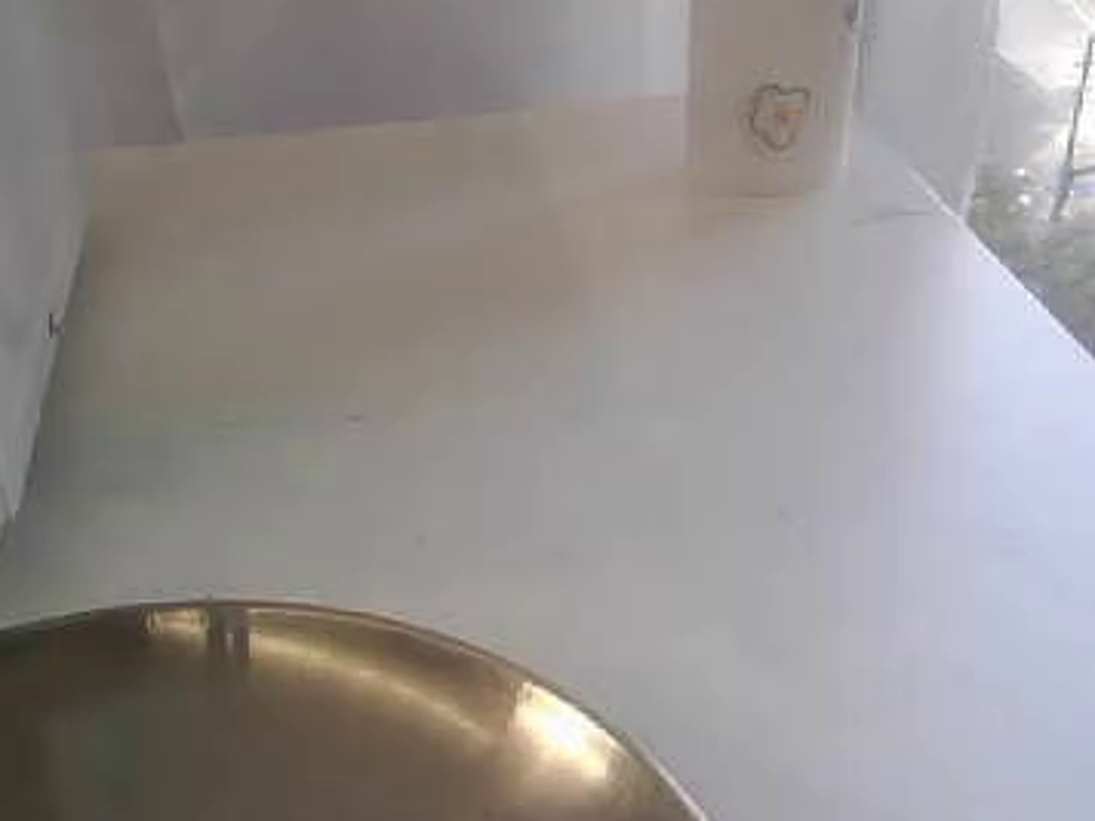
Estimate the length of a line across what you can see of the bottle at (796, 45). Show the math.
True span ≈ 6.1 cm
Endpoints: (691, 42), (857, 48)
Span in pixels = √((857 - 691)² + (48 - 42)²) = 166 px
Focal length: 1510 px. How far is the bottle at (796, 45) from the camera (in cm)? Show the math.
Distance from the camera = focal length × true span / span in pixels = 1510 × 6.1 / 166 = 55.5 cm
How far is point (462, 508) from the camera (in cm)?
43.6
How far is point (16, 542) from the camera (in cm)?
44.1
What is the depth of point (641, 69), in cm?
73.3
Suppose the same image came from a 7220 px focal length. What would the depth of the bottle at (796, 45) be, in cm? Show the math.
Distance from the camera = focal length × true span / span in pixels = 7220 × 6.1 / 166 = 265.3 cm
